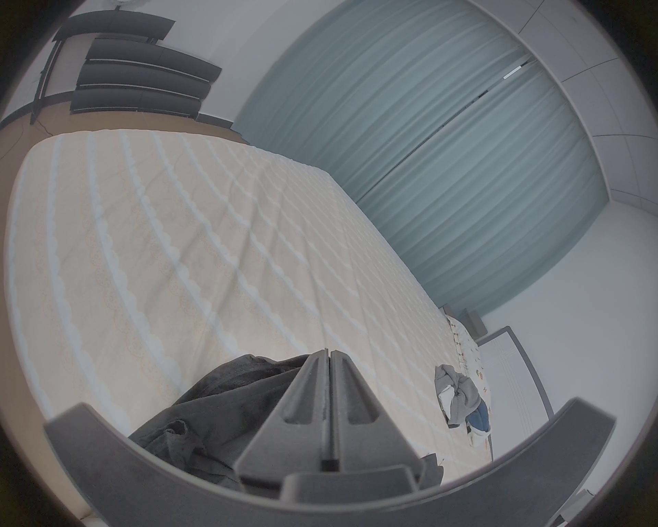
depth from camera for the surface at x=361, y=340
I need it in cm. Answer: About 37.1 centimeters from the camera.
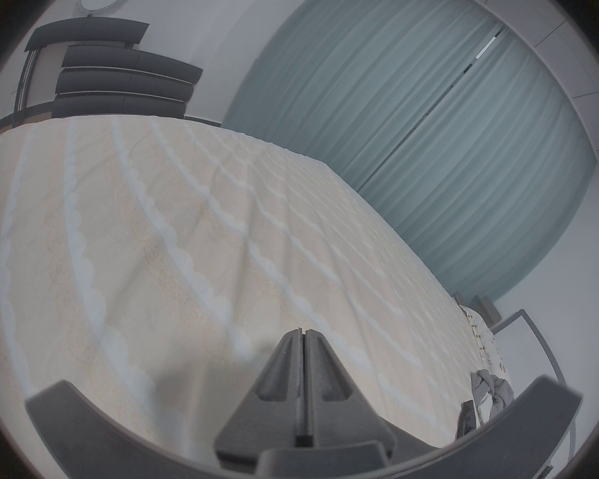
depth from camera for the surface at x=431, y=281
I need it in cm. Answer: About 75.4 centimeters from the camera.
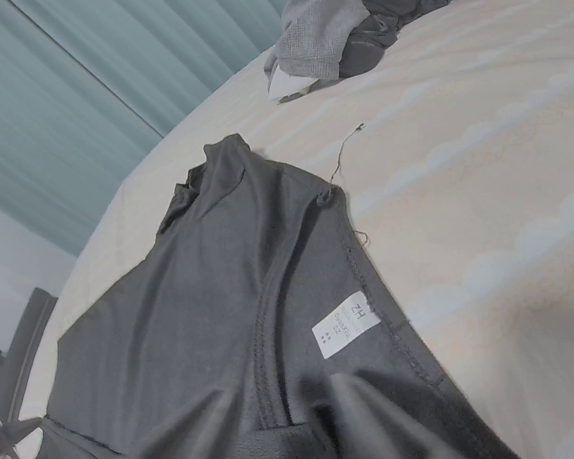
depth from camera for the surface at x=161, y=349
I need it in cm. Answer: About 18.0 centimeters from the camera.
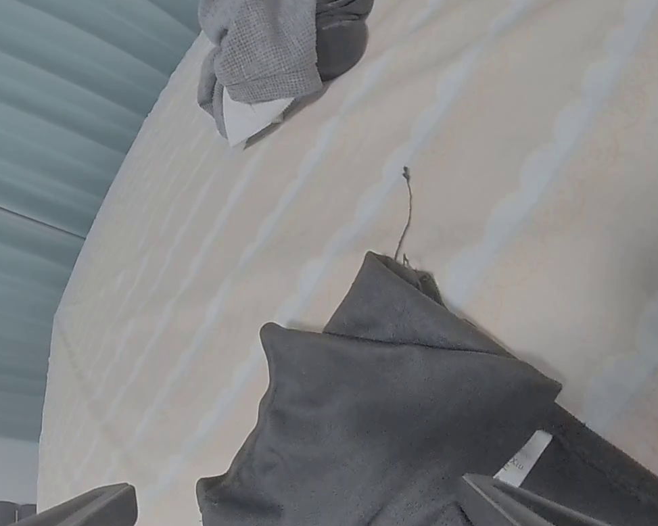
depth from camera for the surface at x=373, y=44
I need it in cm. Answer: About 27.5 centimeters from the camera.
